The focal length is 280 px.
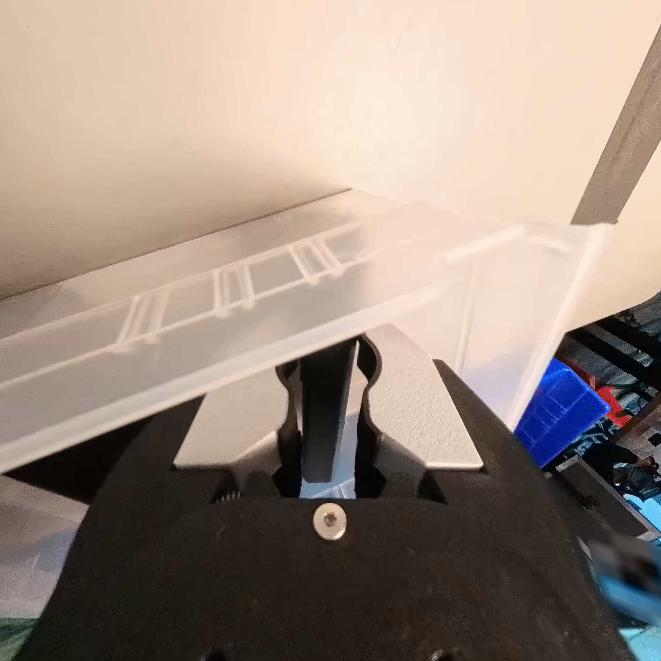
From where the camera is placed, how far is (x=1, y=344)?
7.8 cm

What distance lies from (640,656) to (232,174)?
290.44 inches

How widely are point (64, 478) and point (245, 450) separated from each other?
0.064 m

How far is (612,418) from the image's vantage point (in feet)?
10.138

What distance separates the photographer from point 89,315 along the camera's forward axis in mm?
82

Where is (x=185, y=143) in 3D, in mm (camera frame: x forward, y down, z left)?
(105, -71, 55)

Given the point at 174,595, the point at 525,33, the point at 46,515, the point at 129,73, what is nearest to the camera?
the point at 174,595

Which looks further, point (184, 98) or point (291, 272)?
point (184, 98)

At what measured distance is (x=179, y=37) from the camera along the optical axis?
8.9 cm

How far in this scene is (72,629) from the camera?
1.57 inches

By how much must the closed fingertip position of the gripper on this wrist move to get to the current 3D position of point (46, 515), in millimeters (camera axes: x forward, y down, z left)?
(47, 147, 204)

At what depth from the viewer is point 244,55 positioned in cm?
9.6

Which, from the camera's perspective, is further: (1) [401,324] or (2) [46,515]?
(2) [46,515]

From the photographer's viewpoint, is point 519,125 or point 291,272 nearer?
point 291,272

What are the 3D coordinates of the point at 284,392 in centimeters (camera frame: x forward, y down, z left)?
(8.2, 1.8, 1.4)

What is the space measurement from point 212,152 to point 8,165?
0.216 ft

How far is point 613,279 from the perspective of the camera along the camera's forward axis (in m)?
0.260

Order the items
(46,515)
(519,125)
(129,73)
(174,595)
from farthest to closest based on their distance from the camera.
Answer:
(46,515)
(519,125)
(129,73)
(174,595)

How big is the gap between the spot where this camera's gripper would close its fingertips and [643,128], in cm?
21.9

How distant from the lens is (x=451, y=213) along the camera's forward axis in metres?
0.084

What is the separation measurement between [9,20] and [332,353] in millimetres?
137

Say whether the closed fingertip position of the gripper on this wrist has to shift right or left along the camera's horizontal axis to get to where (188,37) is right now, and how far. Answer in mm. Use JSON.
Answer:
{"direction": "left", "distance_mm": 44}

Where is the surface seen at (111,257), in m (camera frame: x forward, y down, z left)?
(0.119, -0.031, 0.095)

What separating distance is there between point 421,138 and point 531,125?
0.064 meters

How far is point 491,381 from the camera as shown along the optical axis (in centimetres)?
9.8

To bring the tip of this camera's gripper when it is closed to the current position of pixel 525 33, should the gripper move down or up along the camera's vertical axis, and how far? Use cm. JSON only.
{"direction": "up", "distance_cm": 11.3}

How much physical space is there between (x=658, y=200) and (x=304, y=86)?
0.280 meters
